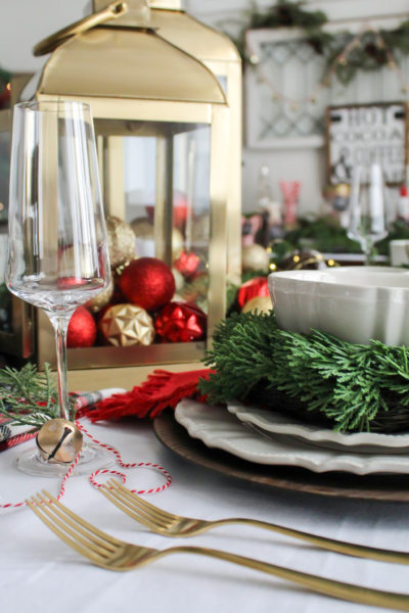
What is the depth value of the gold glitter ornament at pixel (127, 326)?
Answer:
~922 mm.
distance from camera to the red christmas ornament at pixel (147, 283)?
Answer:
~921 mm.
In terms of distance to the camera, which is greater: the champagne flute at pixel (55, 222) or the spot at pixel (174, 359)?
Answer:
The spot at pixel (174, 359).
